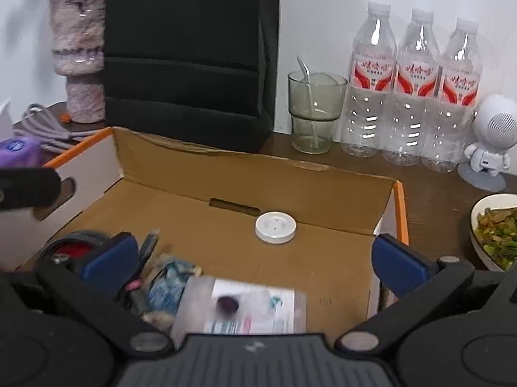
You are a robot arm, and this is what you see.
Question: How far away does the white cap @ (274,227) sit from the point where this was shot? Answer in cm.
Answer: Around 35.7 cm.

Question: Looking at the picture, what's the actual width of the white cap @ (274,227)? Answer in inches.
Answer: Around 1.6 in.

